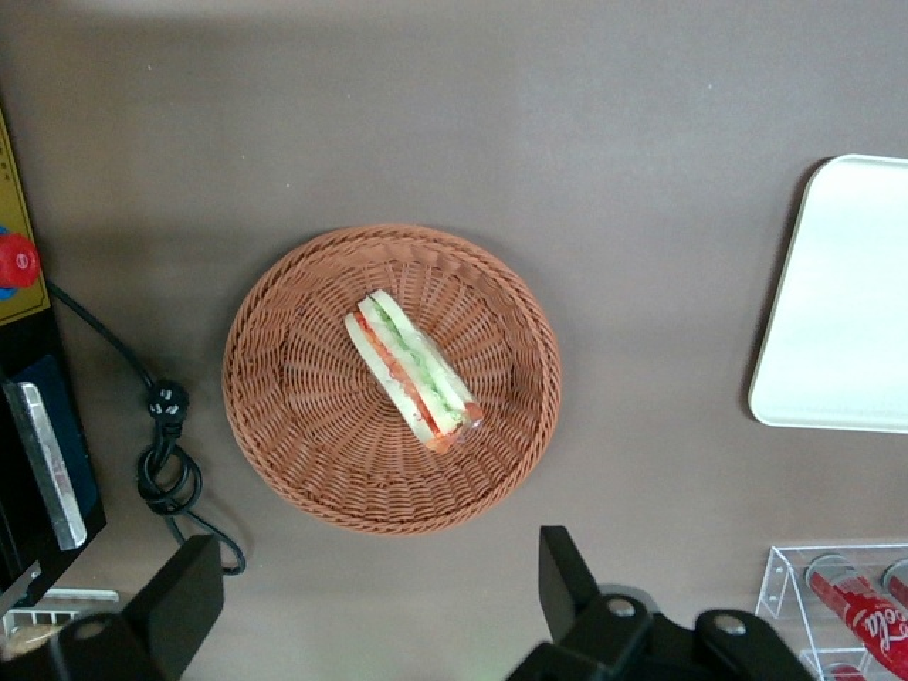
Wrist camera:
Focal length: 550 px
So between the round reddish-brown basket near 319,432 and the sandwich, which one is the smaller item in reality?
a) the round reddish-brown basket
b) the sandwich
Answer:
b) the sandwich
what move in the camera's directions, left/right, up/down and forward/back, gets the sandwich near 427,390 to where the round reddish-brown basket near 319,432 is?
a) left by 0.11m, up by 0.05m, forward by 0.11m
b) right by 0.11m, down by 0.05m, forward by 0.11m
c) left by 0.11m, down by 0.05m, forward by 0.11m
d) right by 0.11m, up by 0.05m, forward by 0.11m
Answer:
c) left by 0.11m, down by 0.05m, forward by 0.11m
